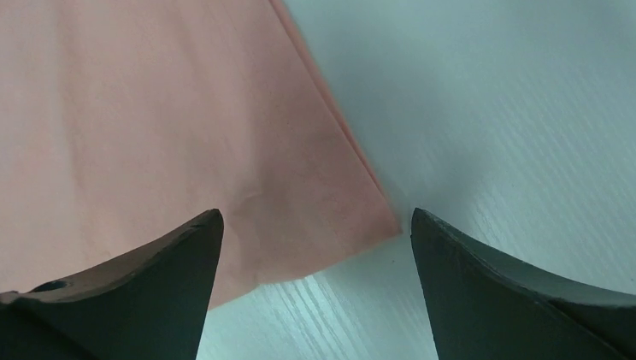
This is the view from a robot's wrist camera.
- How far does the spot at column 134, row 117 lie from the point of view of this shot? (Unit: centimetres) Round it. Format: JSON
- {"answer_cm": 17}
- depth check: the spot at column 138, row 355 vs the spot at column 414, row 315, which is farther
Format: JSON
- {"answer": "spot at column 414, row 315"}
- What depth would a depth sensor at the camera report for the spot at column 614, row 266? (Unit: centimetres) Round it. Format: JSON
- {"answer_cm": 14}
